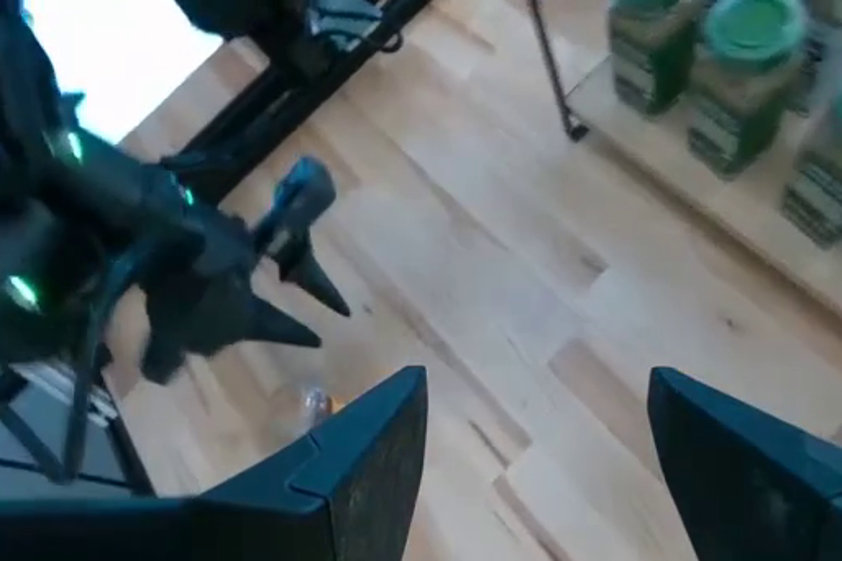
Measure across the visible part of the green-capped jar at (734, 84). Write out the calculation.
Actual size ≈ 5.1 cm
Endpoints: (694, 77), (789, 94)
Size in pixels = √((789 - 694)² + (94 - 77)²) = 97 px
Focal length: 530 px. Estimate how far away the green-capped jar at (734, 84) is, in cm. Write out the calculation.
Depth = focal length · actual size / size in pixels = 530 · 5.1 / 97 = 27.9 cm
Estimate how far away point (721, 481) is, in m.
0.078
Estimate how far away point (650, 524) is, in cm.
33.9
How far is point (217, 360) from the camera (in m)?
0.482
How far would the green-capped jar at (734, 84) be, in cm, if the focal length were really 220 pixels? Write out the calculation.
Depth = focal length · actual size / size in pixels = 220 · 5.1 / 97 = 11.6 cm
